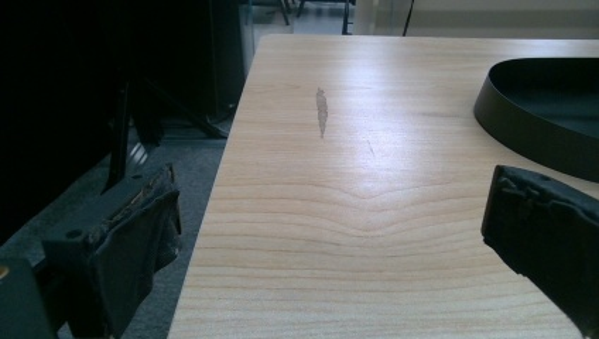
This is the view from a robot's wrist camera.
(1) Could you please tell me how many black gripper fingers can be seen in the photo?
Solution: Two gripper fingers
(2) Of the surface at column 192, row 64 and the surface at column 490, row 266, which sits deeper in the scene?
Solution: The surface at column 192, row 64.
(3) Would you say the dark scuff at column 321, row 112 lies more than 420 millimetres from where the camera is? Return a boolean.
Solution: False
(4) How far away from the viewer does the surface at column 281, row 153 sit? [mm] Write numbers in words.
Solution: Two hundred twenty-five millimetres.
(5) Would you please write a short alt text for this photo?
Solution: Black tray on a marked wooden table
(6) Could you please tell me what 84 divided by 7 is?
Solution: It is 12
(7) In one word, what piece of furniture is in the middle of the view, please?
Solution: Table
